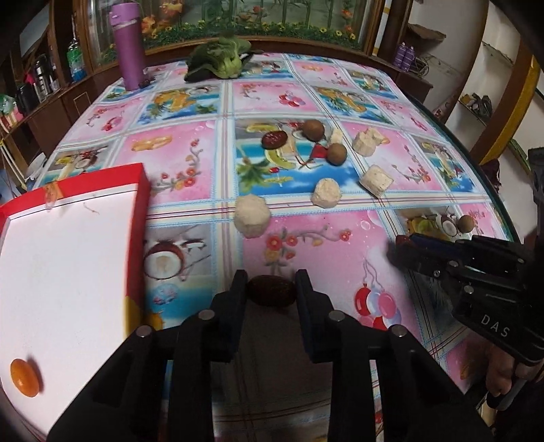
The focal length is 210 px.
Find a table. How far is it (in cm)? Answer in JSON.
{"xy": [190, 163], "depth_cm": 18.8}
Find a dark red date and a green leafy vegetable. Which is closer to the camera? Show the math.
Dark red date: at (271, 291), depth ~ 11.0 cm
Green leafy vegetable: at (221, 59), depth ~ 27.8 cm
Comparison: 11.0 < 27.8
Answer: dark red date
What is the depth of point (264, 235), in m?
0.153
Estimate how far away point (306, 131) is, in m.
0.212
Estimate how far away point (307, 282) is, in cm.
10.5
